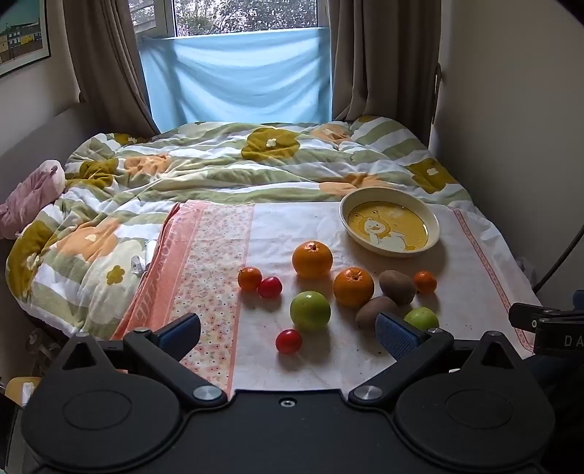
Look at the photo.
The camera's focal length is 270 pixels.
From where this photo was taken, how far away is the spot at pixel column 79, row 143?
109.7 cm
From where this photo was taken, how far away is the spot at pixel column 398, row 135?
111.9 cm
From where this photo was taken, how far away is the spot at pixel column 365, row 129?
122.2 cm
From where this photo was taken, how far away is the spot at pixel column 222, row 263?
44.9 cm
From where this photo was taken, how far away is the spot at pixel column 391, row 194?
54.0 cm
